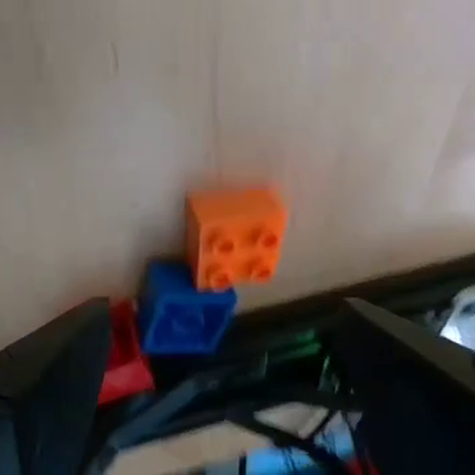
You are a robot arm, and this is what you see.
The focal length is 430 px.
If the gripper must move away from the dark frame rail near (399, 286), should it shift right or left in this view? Left.
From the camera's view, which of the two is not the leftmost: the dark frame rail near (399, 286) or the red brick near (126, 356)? The dark frame rail.
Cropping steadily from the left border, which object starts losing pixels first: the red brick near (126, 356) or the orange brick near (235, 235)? The red brick.
